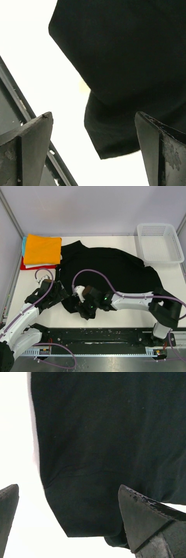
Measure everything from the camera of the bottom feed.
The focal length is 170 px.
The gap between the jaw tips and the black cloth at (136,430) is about 14.8 cm.
